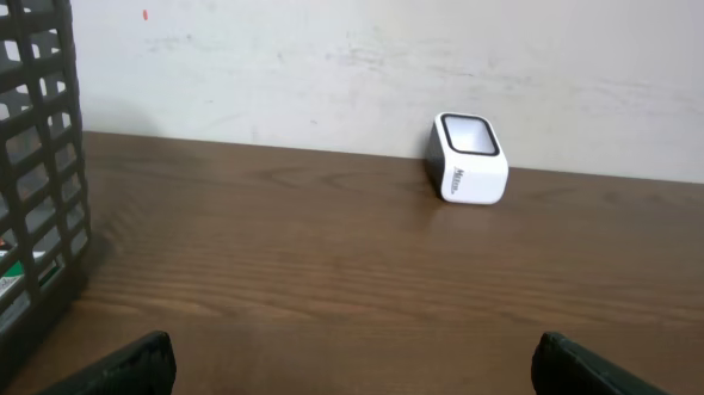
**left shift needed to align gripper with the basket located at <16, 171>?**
yes

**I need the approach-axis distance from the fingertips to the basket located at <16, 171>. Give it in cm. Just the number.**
12.0

